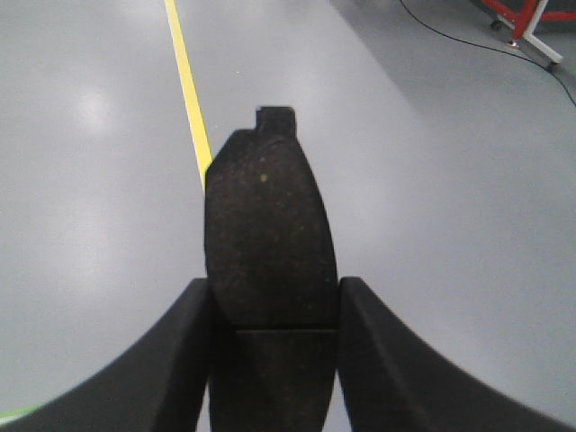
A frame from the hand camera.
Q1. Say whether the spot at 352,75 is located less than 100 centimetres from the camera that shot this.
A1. No.

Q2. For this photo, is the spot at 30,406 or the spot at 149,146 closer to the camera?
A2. The spot at 30,406.

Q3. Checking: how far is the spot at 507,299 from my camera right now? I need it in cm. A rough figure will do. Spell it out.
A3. One hundred thirty-five centimetres.

